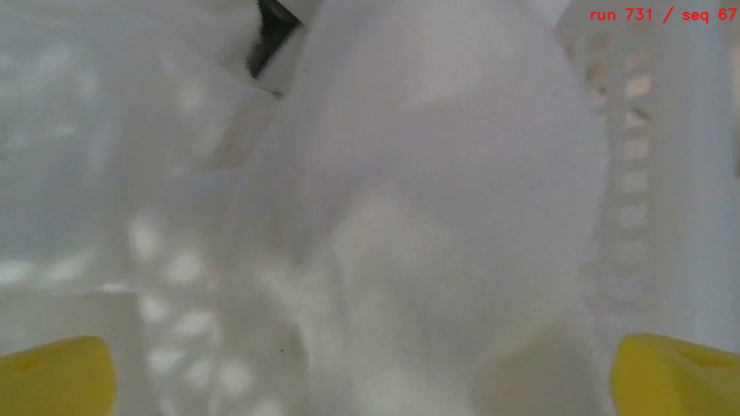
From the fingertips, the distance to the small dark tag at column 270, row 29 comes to 14 cm.
